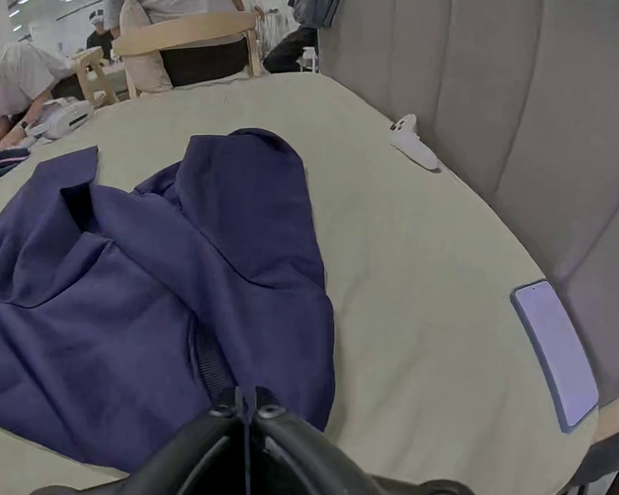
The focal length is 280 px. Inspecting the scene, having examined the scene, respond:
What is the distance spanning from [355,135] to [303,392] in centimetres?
44.4

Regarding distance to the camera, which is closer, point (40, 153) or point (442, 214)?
point (442, 214)

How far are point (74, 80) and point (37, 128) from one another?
538 millimetres

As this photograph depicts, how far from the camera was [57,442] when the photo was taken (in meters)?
0.111

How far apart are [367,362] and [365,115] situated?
0.528 meters

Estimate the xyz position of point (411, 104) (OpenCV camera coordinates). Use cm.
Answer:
(20.8, -27.2, 48.3)

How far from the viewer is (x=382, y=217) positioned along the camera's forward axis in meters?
0.327

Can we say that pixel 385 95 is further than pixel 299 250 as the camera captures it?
Yes

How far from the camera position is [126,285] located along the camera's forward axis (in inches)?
8.20

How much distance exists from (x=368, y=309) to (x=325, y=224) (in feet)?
0.364

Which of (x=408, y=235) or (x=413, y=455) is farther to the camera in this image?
(x=408, y=235)

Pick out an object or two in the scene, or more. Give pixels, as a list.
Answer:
- phone [554, 351]

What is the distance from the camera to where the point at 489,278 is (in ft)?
0.902

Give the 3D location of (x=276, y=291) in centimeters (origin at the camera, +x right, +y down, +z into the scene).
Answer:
(-2.7, 3.6, 22.3)

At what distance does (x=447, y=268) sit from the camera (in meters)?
0.281

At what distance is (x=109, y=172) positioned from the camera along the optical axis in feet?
1.248

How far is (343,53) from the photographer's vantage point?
66.8cm

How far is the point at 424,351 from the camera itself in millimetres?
216
